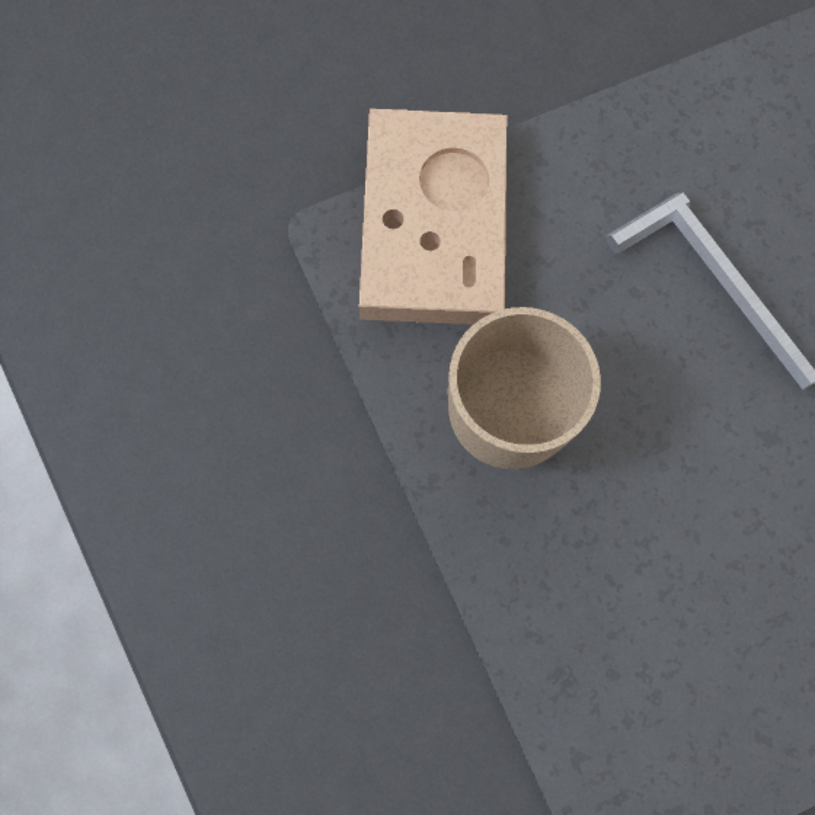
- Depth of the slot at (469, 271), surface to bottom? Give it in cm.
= 0.3
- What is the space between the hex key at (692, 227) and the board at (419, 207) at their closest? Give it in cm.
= 3.8
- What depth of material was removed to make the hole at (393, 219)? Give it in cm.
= 0.8
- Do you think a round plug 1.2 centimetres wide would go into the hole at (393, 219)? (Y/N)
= N.
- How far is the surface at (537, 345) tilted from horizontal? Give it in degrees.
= 86
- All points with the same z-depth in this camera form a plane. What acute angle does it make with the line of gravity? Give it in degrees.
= 75
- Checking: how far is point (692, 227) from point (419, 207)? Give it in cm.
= 10.0
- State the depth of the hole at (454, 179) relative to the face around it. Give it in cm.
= 0.4
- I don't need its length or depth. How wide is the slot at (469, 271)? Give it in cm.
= 0.5
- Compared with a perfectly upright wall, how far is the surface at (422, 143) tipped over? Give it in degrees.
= 90
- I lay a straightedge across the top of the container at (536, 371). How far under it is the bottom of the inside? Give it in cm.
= 3.0
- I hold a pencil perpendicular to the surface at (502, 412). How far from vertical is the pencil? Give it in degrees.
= 0
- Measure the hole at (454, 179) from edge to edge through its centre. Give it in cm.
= 2.5
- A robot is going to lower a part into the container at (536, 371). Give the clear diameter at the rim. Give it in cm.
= 4.3
